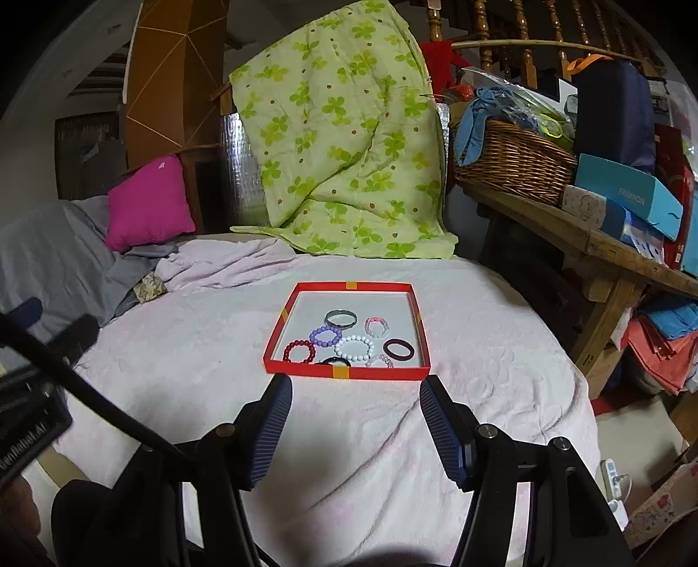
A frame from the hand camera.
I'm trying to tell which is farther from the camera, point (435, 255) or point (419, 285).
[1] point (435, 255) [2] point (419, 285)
[1]
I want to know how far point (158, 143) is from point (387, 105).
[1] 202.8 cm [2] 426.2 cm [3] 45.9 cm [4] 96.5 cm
[4]
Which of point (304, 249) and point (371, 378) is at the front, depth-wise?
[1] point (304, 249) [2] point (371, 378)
[2]
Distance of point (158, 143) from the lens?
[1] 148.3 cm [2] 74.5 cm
[2]
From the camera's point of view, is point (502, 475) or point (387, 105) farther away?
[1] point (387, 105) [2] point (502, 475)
[1]
